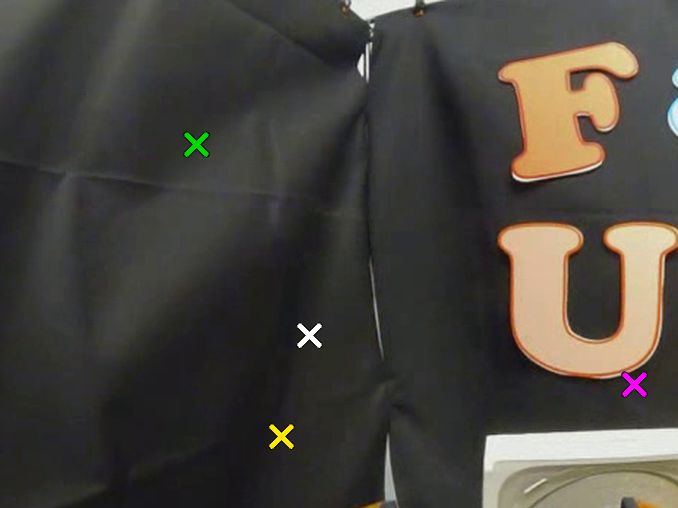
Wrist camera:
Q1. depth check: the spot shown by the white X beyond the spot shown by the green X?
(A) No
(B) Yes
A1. B

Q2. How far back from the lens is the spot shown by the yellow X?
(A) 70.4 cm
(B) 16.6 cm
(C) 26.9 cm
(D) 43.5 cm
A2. A

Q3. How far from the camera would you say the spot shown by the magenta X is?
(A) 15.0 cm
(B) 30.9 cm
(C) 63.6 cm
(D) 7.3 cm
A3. C

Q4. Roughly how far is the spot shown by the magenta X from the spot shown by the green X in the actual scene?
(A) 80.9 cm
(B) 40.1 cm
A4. A

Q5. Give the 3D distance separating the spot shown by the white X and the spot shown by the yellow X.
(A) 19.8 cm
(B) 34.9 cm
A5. A

